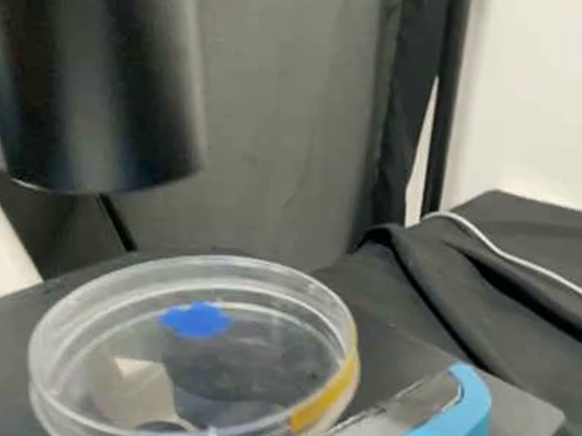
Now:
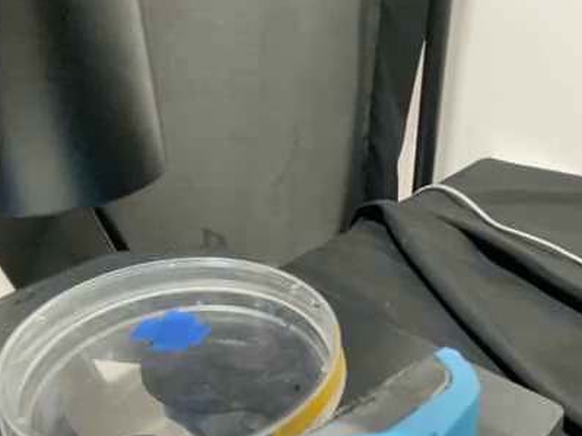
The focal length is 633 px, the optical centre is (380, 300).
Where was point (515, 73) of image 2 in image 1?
[525, 110]
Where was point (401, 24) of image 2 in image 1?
[417, 57]
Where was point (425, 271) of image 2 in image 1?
[429, 294]
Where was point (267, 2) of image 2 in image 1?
[289, 29]
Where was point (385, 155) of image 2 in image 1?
[395, 182]
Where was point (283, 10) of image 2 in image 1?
[303, 39]
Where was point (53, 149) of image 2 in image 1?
[108, 132]
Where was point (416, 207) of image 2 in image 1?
[423, 233]
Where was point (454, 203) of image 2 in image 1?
[460, 230]
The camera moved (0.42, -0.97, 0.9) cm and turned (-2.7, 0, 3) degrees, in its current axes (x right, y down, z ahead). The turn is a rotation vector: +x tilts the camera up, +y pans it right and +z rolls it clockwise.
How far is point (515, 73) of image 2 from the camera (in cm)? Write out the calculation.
Same point in image 1: (525, 110)
Lens distortion: small
Corrected for the turn = (525, 110) rotated by (2.7, 0, -3) degrees = (516, 70)
Shift in y = 70 - 73 = -3 px, too small to triangulate
Depth: about 87.6 cm
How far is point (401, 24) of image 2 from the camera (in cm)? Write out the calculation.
Same point in image 1: (417, 57)
Lens distortion: small
Corrected for the turn = (417, 57) rotated by (2.7, 0, -3) degrees = (404, 20)
Shift in y = 20 - 24 = -4 px, too small to triangulate
Depth: about 90.1 cm
